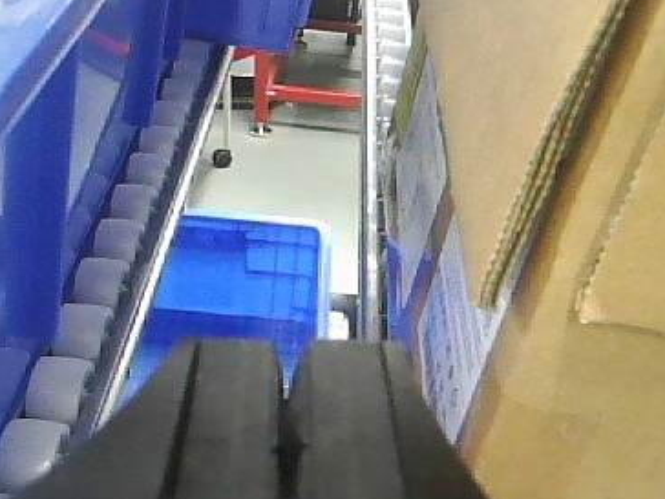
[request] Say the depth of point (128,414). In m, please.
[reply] 0.093
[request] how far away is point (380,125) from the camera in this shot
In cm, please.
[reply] 60.9
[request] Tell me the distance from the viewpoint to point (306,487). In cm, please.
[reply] 8.5
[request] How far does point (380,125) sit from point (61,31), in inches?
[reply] 15.8
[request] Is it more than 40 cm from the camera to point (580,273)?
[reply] No
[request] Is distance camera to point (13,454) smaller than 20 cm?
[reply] No
